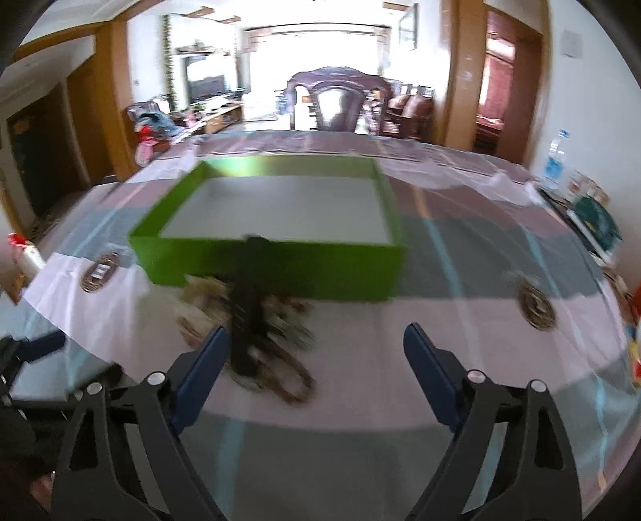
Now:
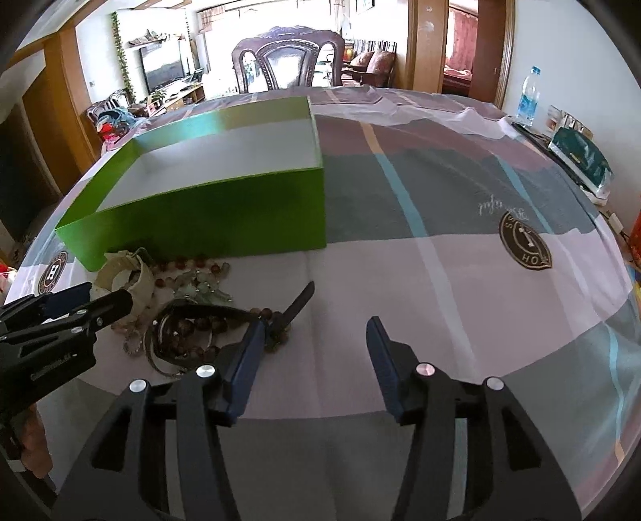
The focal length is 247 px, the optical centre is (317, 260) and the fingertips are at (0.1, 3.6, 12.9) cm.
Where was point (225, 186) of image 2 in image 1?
[316, 246]
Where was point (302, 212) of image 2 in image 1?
[381, 275]
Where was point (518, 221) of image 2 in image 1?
[532, 288]
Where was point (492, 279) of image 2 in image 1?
[507, 335]
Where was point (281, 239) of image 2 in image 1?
[358, 291]
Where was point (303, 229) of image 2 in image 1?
[377, 287]
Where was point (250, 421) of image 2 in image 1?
[326, 431]
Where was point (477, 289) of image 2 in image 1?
[496, 343]
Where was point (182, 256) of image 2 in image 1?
[264, 291]
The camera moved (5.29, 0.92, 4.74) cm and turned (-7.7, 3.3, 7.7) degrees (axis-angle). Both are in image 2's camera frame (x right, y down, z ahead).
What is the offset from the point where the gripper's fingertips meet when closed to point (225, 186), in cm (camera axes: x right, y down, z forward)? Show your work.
In image 1: (316, 246)
Lens distortion: too large to triangulate
Estimated depth ≈ 14.1 cm
Right of the camera ≈ -5.7 cm
Down from the camera ≈ -4.6 cm
Offset = (right, down, depth) - fingertips = (-5.7, -4.6, 14.1) - (0.1, 3.6, 12.9) = (-5.8, -8.2, 1.2) cm
Between the fingers? no
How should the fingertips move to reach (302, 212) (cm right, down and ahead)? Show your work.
In image 1: (381, 275)
Lens distortion: small
Without the rotation = (381, 275) rotated by (7.7, -3.3, -7.7) degrees = (365, 234)
Shift in x = 365 - 302 = 63 px
Pixels from centre = 365 - 317 = 48 px
Depth = (focal length * move right - pixels from centre * move ahead) / shift = (247 * 5.29 - 48 * 4.74) / 63 = (1306.63 - 227.52) / 63 = 1079.11 / 63 = 17.1 cm
Right of the camera = (x - centre x) * depth / focal length = (302 - 317) * 17.1 / 247 = -1.0 cm
Down from the camera = (y - centre y) * depth / focal length = (212 - 260) * 17.1 / 247 = -3.3 cm
Offset = (right, down, depth) - fingertips = (-1.0, -3.3, 17.1) - (0.1, 3.6, 12.9) = (-1.1, -6.9, 4.2) cm
Between the fingers? no
